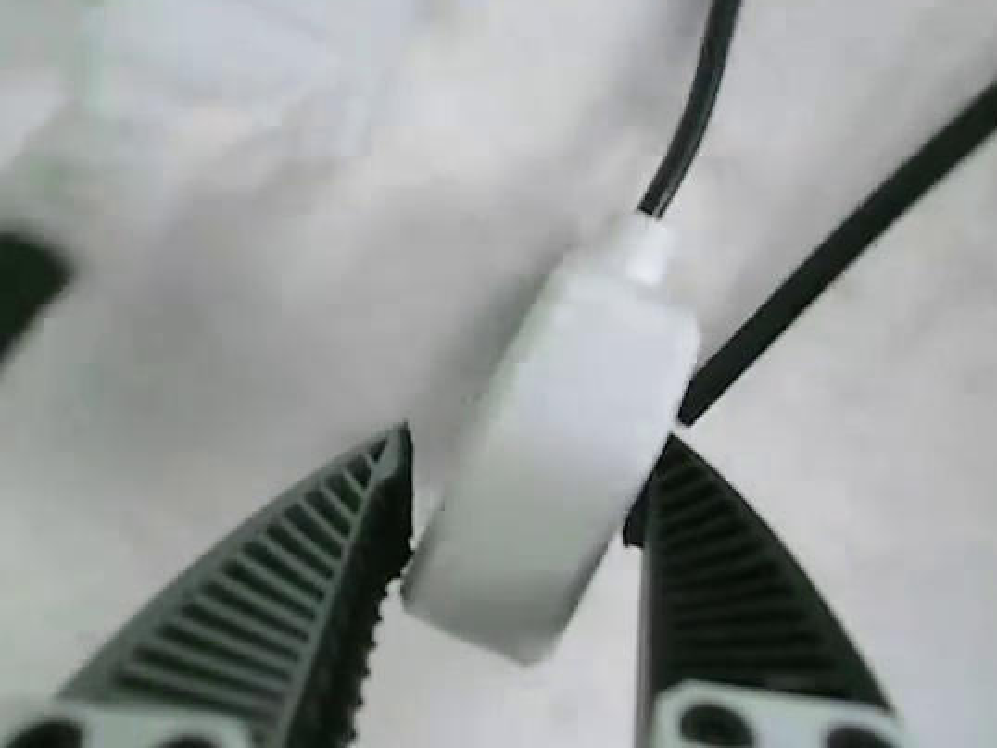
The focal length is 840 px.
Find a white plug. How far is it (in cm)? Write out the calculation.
Location: (564, 441)
Edges: (485, 393), (648, 474)
Apparent size = sqrt((648 - 485)^2 + (474 - 393)^2) = 182 px
Physical size: about 2.3 cm
Distance = focal length * physical size / apparent size = 840 * 2.3 / 182 = 10.6 cm
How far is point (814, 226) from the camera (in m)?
0.131
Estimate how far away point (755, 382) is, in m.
0.140
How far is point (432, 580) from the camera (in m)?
0.110
